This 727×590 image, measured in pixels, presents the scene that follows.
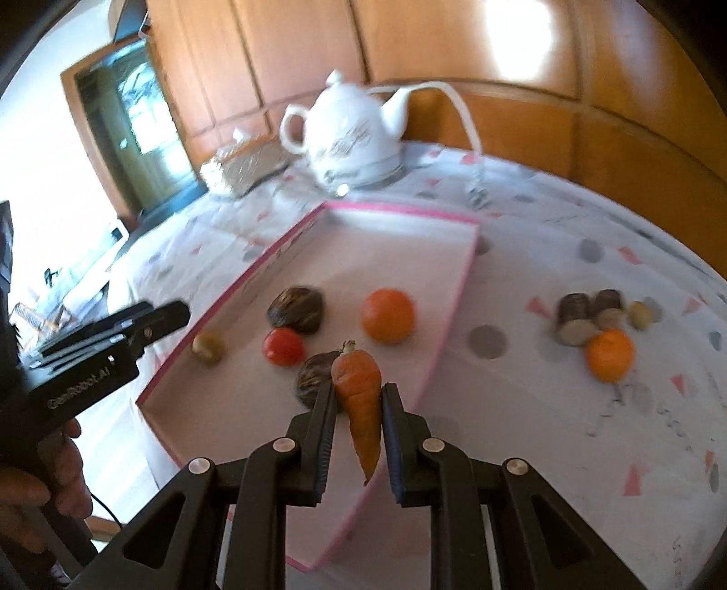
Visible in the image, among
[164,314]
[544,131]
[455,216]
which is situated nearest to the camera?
[164,314]

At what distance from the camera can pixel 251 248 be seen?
1.117ft

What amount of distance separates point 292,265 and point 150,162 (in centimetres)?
431.2

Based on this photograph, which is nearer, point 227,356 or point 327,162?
point 227,356

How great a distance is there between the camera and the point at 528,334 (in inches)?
7.30

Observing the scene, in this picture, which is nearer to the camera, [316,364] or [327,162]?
[316,364]

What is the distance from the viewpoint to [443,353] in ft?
0.617

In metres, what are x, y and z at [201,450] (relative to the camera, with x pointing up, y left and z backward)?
(-0.099, 0.114, -0.165)

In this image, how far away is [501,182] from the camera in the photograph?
0.349m

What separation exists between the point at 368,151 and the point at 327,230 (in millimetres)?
143

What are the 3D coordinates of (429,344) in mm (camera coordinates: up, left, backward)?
(-20, -51, -193)

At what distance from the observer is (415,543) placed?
11.2 cm

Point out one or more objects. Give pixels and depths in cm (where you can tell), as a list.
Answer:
- small yellowish fruit (639, 314)
- orange carrot (361, 400): 10.8 cm
- pink-rimmed tray (400, 210): 27.8 cm

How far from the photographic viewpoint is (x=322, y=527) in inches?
4.83

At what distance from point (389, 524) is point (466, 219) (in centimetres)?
25.6

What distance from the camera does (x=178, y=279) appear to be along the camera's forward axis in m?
0.341

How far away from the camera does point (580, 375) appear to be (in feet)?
0.506

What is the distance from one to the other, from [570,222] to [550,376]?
235 millimetres
